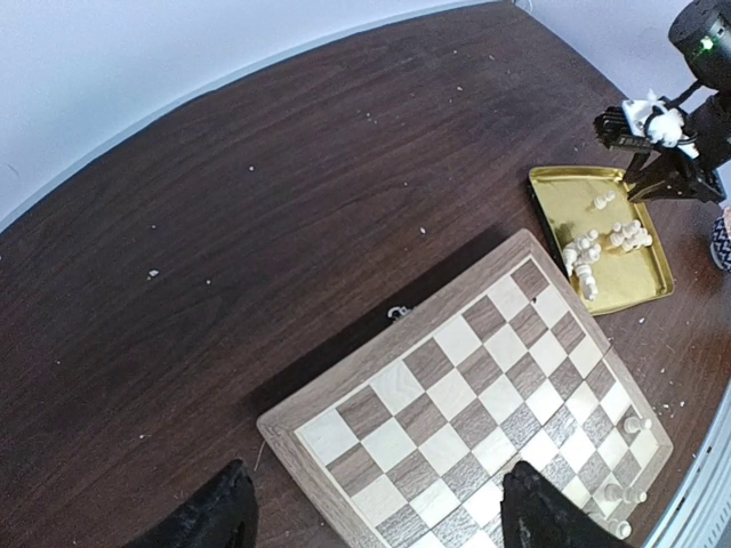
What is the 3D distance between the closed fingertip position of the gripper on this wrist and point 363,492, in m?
0.18

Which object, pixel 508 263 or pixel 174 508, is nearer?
pixel 174 508

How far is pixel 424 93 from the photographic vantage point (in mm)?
428

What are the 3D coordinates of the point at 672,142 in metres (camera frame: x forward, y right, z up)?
(0.246, 0.253, 0.123)

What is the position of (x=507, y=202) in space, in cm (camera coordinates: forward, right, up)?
(38.6, 14.0, 8.8)

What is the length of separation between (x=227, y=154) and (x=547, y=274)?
333 mm

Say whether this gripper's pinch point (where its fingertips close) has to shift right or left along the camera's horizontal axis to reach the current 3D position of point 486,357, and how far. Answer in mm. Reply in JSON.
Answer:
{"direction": "right", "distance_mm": 86}

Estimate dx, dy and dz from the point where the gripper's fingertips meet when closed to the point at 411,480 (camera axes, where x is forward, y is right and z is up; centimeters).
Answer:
(16.2, 2.5, -8.8)

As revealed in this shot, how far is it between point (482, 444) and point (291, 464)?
143 mm

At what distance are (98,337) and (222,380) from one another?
126mm

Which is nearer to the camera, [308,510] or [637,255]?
[308,510]

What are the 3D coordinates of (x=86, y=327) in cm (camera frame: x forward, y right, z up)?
(27.9, -26.1, -3.7)

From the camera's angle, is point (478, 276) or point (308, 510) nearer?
point (308, 510)

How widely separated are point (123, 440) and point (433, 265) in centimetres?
31.3

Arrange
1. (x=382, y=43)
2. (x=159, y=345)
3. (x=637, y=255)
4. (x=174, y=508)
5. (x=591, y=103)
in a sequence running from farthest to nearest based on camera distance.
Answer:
1. (x=591, y=103)
2. (x=382, y=43)
3. (x=637, y=255)
4. (x=159, y=345)
5. (x=174, y=508)

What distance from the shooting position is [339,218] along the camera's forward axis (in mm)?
350

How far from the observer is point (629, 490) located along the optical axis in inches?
9.65

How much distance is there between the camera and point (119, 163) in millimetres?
338

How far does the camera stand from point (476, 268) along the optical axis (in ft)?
1.04

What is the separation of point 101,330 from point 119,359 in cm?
3.4

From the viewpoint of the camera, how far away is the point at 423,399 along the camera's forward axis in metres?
0.28

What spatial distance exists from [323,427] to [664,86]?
29.85 inches

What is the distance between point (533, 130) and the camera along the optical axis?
436 mm

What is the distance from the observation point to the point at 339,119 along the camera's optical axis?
39.3cm

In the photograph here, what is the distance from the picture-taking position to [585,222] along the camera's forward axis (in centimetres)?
39.4

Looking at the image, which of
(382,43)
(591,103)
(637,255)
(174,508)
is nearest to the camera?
(174,508)

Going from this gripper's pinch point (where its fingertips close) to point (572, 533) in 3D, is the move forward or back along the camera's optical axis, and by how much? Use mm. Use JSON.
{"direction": "back", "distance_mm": 36}
